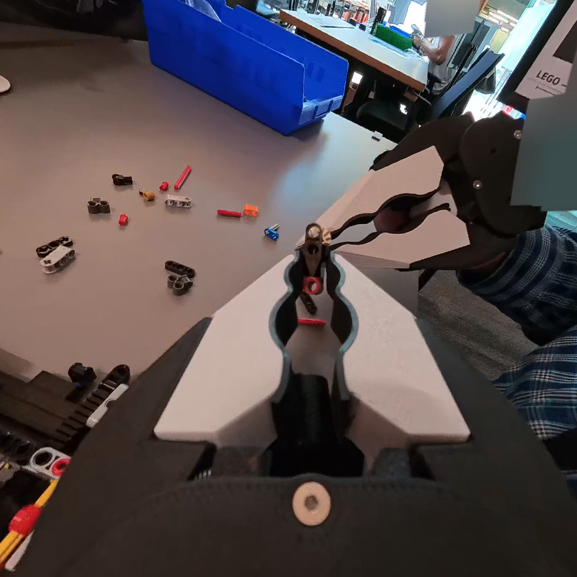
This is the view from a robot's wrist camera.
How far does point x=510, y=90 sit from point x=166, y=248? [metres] approx 0.742 metres
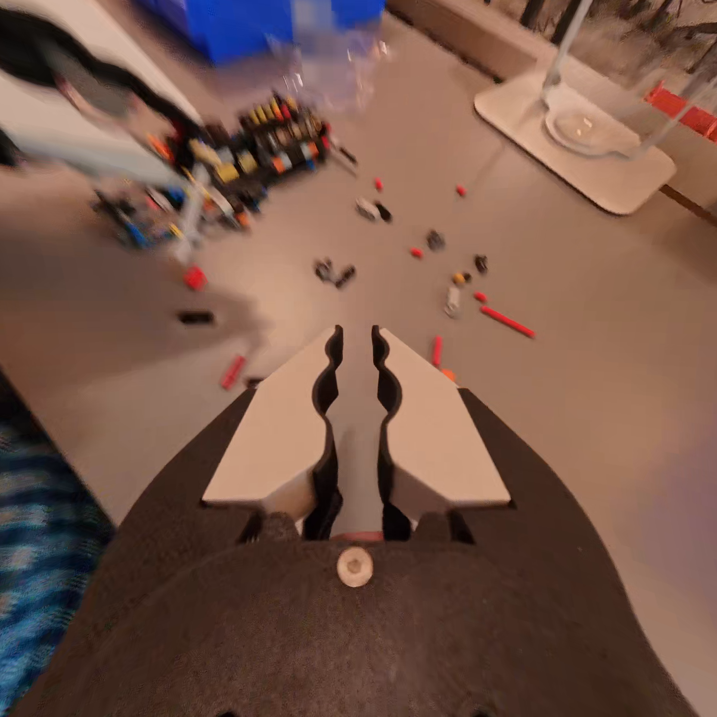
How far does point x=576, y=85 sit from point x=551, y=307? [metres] approx 0.403 metres
